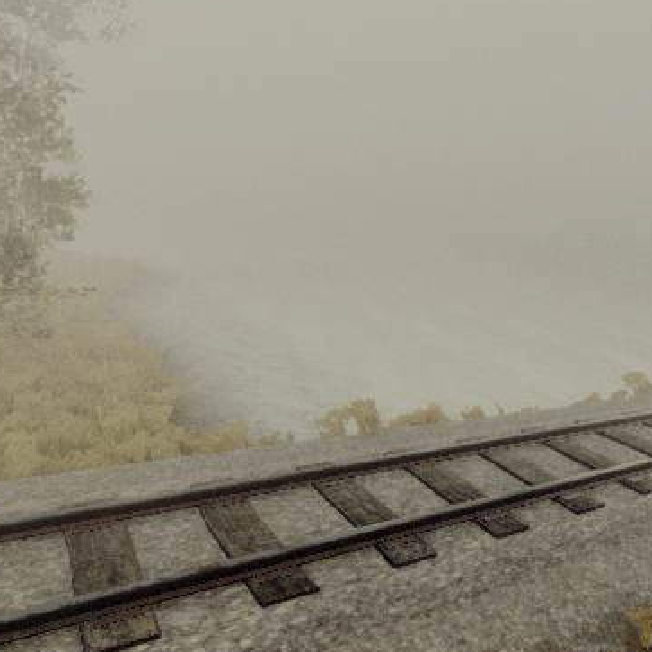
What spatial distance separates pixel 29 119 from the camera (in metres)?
11.7

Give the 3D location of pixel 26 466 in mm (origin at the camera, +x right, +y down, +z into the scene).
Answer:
(-3892, 1906, 7974)

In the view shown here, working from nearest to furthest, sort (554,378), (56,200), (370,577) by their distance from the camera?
(370,577), (56,200), (554,378)

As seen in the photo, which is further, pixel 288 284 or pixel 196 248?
pixel 196 248

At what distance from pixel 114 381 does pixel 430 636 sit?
9.88 meters

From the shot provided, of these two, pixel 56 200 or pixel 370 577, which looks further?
pixel 56 200

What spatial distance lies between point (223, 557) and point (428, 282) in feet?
109

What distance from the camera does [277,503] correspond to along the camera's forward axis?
6806 millimetres

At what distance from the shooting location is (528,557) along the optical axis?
5892 millimetres

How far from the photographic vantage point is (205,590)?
5.10m

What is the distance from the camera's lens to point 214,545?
5.92m

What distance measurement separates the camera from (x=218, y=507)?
6.58 m

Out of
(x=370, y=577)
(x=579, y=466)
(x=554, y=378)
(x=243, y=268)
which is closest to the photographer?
(x=370, y=577)

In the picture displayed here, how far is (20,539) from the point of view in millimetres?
5942

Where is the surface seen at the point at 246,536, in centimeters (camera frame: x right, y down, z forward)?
(-83, 225, 600)

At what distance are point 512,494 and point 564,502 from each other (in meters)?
0.85

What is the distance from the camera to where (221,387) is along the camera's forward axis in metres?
13.5

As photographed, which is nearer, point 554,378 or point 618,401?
point 618,401

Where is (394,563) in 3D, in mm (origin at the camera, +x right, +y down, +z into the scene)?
(694, 2435, 5553)

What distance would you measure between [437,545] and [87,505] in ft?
12.3

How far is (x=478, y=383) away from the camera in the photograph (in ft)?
53.2
